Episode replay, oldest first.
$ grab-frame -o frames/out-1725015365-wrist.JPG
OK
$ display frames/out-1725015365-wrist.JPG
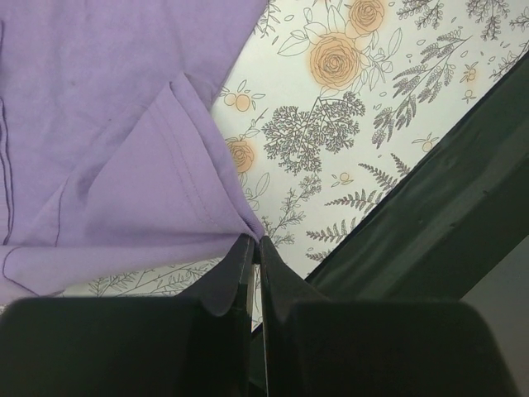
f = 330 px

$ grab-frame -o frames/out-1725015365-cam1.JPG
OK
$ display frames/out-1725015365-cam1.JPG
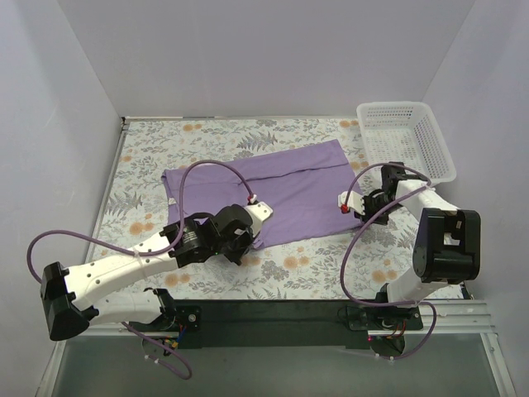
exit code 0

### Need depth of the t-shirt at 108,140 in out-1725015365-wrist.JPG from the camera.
~9.8 inches

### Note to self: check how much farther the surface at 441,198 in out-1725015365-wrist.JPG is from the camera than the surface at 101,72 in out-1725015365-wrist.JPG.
~1.4 inches

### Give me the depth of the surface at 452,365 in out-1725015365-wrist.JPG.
~1.1 inches

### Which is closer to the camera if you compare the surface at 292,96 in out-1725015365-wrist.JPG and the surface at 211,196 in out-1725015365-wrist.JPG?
The surface at 211,196 in out-1725015365-wrist.JPG

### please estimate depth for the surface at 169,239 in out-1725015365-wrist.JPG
~8.9 inches

